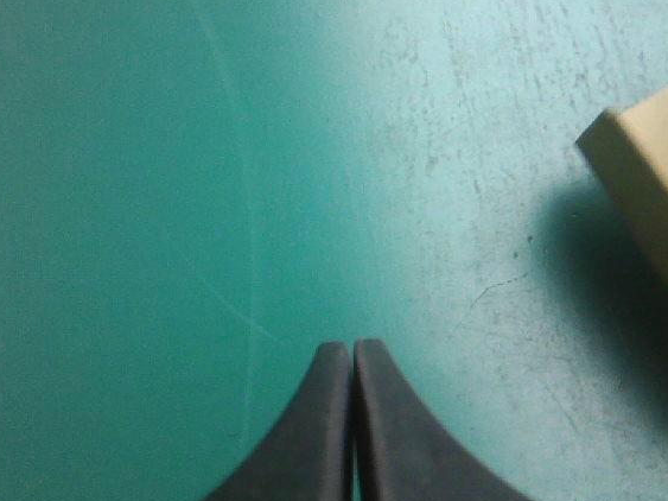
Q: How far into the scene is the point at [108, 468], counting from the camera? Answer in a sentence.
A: It's 36.6 centimeters away.
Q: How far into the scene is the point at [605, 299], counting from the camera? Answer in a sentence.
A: It's 34.1 centimeters away.
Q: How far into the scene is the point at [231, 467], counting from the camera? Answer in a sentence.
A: It's 35.3 centimeters away.
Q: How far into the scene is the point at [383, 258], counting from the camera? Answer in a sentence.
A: It's 36.9 centimeters away.
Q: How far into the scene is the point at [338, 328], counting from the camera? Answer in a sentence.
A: It's 36.3 centimeters away.
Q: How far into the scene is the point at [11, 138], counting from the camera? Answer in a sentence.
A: It's 43.9 centimeters away.
